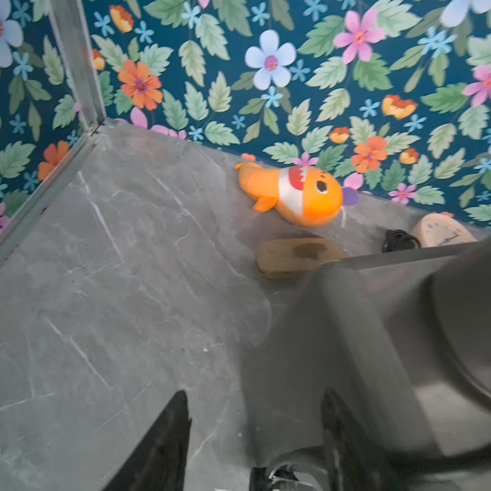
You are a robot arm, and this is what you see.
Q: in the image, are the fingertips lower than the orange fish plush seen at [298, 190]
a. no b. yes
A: b
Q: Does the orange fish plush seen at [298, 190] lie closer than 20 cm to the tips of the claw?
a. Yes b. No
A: b
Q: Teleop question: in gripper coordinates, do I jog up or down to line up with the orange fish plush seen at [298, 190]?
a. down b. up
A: a
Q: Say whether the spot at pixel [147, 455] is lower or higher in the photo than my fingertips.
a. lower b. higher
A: a
